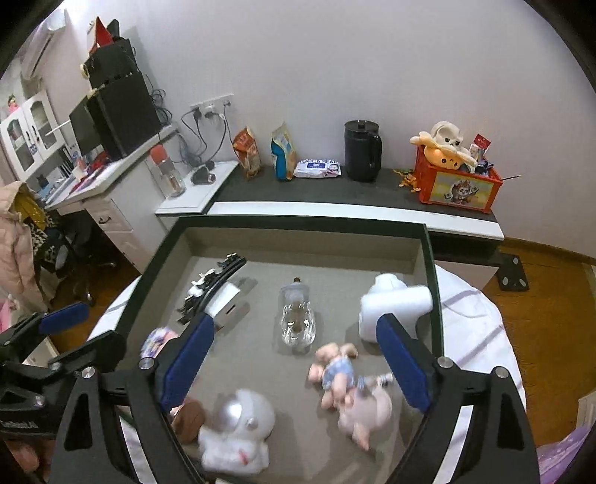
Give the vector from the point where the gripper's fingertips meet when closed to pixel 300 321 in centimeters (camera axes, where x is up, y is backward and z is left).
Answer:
(-1.7, -5.4, -0.5)

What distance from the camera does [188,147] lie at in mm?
1054

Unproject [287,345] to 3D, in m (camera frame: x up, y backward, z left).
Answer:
(-0.083, -0.200, 0.006)

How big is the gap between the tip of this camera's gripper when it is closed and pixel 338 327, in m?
0.090

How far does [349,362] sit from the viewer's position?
0.502ft

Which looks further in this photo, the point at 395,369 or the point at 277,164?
the point at 277,164

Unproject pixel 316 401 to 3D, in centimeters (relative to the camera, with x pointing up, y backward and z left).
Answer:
(-12.1, -16.3, -1.9)

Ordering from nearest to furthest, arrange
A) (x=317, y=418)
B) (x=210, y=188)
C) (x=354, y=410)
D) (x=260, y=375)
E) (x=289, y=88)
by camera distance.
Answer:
(x=354, y=410)
(x=317, y=418)
(x=260, y=375)
(x=289, y=88)
(x=210, y=188)

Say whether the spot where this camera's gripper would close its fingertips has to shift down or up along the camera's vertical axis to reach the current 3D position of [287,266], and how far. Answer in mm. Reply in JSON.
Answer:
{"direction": "up", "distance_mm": 24}

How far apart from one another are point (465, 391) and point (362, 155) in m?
0.855

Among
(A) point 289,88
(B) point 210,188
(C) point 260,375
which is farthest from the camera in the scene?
(B) point 210,188

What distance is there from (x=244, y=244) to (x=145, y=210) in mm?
894

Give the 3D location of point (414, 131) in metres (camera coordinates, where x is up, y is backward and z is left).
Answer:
(0.516, -0.754, -0.502)

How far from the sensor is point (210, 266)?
27.7 centimetres

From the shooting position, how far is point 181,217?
26.2 centimetres

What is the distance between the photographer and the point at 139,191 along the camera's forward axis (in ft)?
2.716

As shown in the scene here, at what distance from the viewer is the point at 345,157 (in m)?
0.868

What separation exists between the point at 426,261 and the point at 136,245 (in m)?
1.147

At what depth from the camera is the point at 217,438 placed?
0.115m

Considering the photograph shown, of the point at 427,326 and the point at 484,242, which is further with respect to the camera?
the point at 484,242

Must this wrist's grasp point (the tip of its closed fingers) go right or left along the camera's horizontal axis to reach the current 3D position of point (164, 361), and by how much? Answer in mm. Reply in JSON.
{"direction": "left", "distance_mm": 51}

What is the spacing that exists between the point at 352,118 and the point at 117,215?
3.500ft

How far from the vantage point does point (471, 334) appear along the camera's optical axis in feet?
0.546

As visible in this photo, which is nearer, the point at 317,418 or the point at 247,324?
the point at 317,418

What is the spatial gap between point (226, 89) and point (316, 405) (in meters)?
1.113

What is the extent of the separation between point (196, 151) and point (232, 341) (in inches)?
46.21

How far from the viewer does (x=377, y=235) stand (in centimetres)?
21.8
